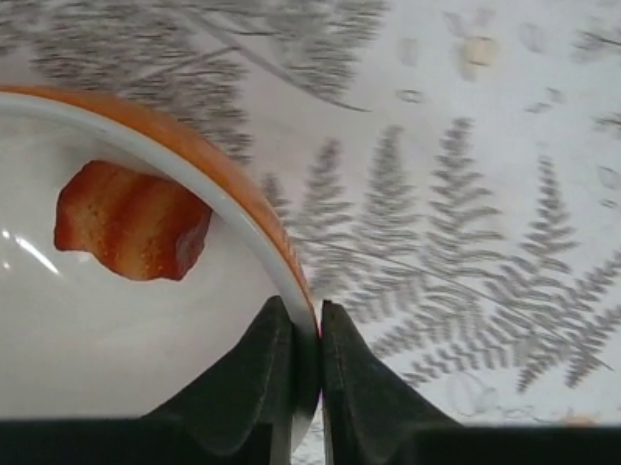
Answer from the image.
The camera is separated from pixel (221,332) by 176 millimetres.
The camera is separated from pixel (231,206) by 121 millimetres.
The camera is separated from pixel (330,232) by 191 millimetres.
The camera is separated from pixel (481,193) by 185 millimetres.
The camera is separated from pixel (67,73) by 164 millimetres.
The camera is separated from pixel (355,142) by 175 millimetres.
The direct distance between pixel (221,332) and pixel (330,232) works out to 45 millimetres.
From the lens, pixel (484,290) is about 203 millimetres away.
